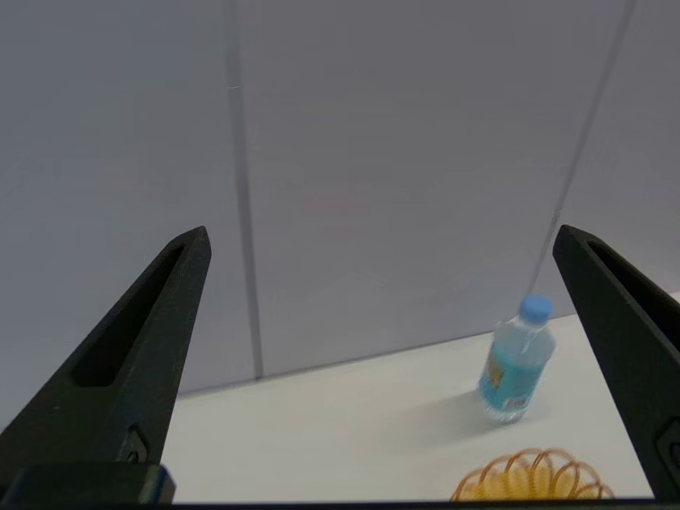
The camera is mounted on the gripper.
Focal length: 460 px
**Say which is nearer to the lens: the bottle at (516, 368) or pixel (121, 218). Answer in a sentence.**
Weighing the bottle at (516, 368) against pixel (121, 218) for camera distance, the nearer is pixel (121, 218).

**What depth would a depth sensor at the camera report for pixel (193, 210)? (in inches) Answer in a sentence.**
Pixel (193, 210) is at a depth of 17.8 inches.

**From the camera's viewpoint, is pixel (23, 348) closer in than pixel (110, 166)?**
no

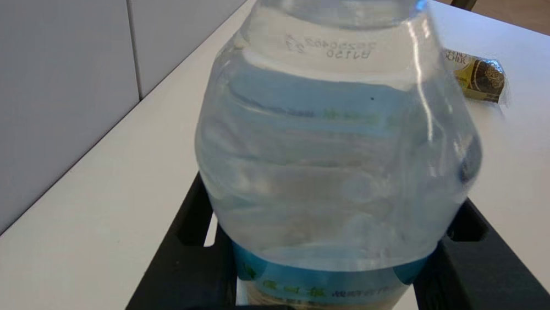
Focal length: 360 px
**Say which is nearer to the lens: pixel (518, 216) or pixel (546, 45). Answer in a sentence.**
Weighing pixel (518, 216) against pixel (546, 45) for camera distance, the nearer is pixel (518, 216).

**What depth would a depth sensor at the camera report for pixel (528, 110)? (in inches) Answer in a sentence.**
Pixel (528, 110) is at a depth of 12.8 inches.

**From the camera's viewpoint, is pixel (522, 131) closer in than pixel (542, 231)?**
no

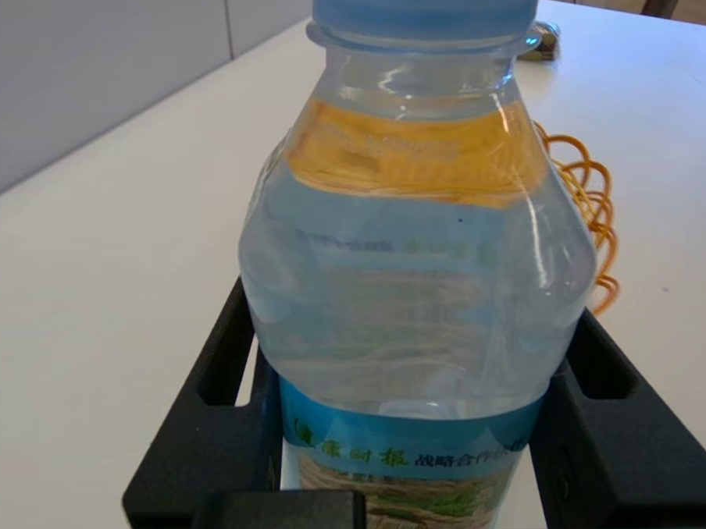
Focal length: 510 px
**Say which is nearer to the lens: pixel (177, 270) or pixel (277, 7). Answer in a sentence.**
Weighing pixel (177, 270) against pixel (277, 7) for camera distance, the nearer is pixel (177, 270).

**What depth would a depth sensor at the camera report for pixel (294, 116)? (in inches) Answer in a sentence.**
Pixel (294, 116) is at a depth of 16.8 inches.

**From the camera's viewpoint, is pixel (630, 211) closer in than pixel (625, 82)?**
yes

